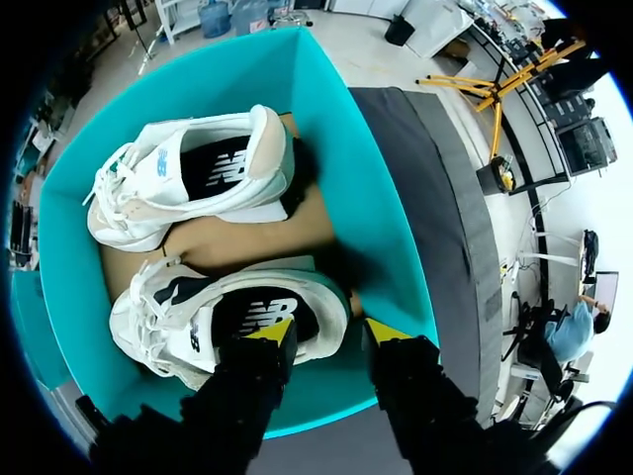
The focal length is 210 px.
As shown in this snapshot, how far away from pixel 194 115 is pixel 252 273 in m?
0.189

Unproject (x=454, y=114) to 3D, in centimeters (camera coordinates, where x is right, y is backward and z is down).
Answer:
(106.9, -129.8, -111.6)

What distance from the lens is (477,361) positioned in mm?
294

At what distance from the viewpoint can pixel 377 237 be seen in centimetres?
14.6

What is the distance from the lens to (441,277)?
275 mm

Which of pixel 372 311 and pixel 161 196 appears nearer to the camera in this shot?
pixel 161 196

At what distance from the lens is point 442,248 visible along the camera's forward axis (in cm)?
27.8

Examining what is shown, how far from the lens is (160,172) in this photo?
0.352ft

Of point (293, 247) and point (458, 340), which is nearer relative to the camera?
point (293, 247)

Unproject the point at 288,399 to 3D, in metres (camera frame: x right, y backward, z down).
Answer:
(-0.032, -0.123, 0.117)

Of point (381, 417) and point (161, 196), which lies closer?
point (161, 196)

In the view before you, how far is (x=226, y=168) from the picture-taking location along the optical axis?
17.3cm

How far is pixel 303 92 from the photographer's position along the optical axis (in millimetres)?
168

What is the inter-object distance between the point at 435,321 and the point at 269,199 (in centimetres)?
28.1

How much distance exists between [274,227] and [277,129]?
126mm

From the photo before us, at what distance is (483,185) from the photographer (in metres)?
1.213

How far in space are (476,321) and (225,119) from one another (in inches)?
18.06

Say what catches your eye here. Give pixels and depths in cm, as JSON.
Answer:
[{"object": "box wall", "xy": [365, 168], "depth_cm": 12.6}]
